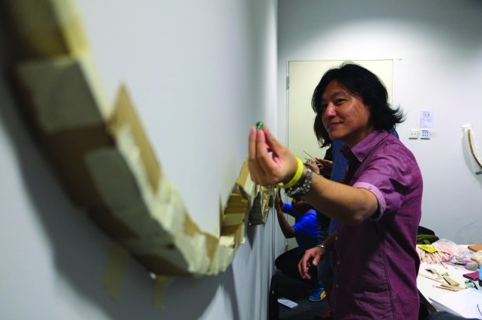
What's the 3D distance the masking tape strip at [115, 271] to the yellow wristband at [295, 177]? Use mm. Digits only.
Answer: 487
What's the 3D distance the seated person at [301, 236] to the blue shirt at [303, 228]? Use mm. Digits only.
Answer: 65
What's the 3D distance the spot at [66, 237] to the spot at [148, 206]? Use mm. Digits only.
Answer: 120
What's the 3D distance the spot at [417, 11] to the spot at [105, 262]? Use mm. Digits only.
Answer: 3667
